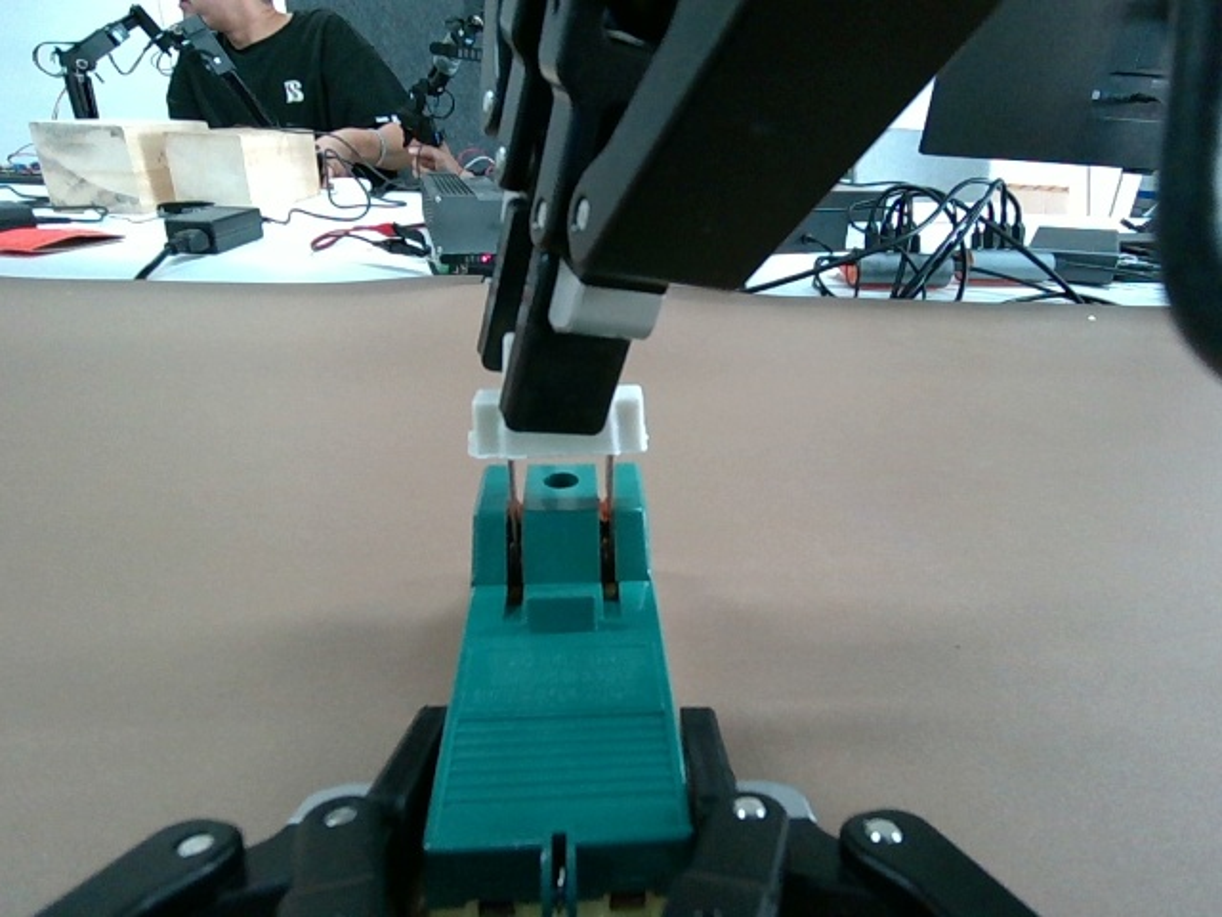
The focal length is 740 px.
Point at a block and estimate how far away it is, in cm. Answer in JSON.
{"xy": [231, 167], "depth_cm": 89.9}
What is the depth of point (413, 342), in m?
0.439
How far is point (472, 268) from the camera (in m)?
0.614
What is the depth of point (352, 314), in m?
0.491
